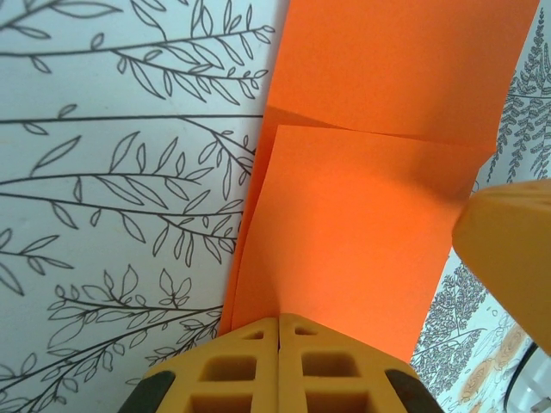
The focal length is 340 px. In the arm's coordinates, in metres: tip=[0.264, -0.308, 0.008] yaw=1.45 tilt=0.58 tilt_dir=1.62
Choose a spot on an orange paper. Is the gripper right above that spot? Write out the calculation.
Orange paper: at (343, 245)
Where the gripper would land: (276, 330)
Error right in the image ≈ 0.022 m
Error up in the image ≈ 0.021 m
Image right, in the arm's axes = (cos(yaw), sin(yaw)) = (cos(1.45), sin(1.45)) = (0.121, 0.993)
Image up, in the arm's axes = (-sin(yaw), cos(yaw)) = (-0.993, 0.121)
Move = error right × image right + error up × image up = 0.022 × (0.121, 0.993) + 0.021 × (-0.993, 0.121) = (-0.018, 0.024) m
New position = tip + move = (0.264, -0.308) + (-0.018, 0.024) = (0.246, -0.284) m
Distance to move = √((-0.018)² + 0.024²) = 0.030 m
Lined up (within 0.02 m)? 0.030 ≥ 0.02, so no
